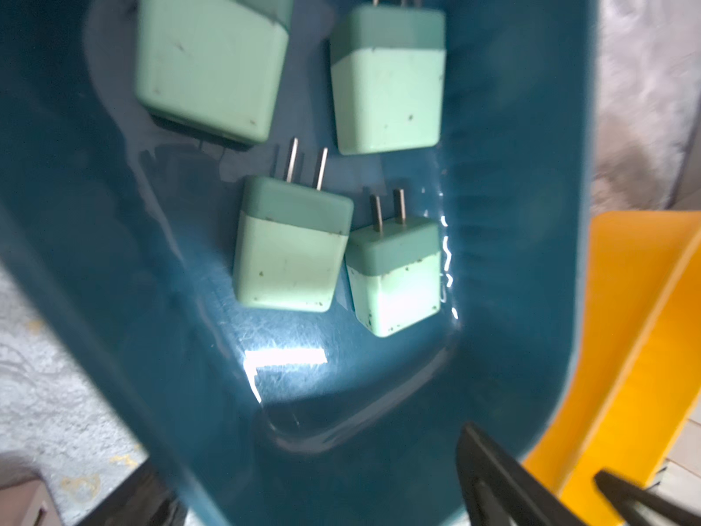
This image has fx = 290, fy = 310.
(1) how far is it the blue tray near (505, 136) to pixel (612, 243)
[A] 130 millimetres [B] 59 millimetres [C] 27 millimetres [D] 285 millimetres
Solution: [A]
(2) depth from camera for the blue tray near (505, 136)
[A] 28 millimetres [B] 61 millimetres [C] 288 millimetres [D] 132 millimetres
Solution: [D]
(3) Could you tell me how far apart pixel (447, 392) and pixel (193, 113) really are?
[A] 118 millimetres [B] 78 millimetres [C] 178 millimetres [D] 268 millimetres
Solution: [C]
(4) Report the depth value at pixel (612, 243).
[A] 204 millimetres [B] 405 millimetres
Solution: [A]
(5) How far does the camera sit from pixel (436, 124)?
[A] 125 millimetres [B] 257 millimetres
Solution: [A]
(6) Which is nearest the camera out of pixel (197, 280) and pixel (447, 392)?
[A] pixel (447, 392) [B] pixel (197, 280)
Solution: [B]
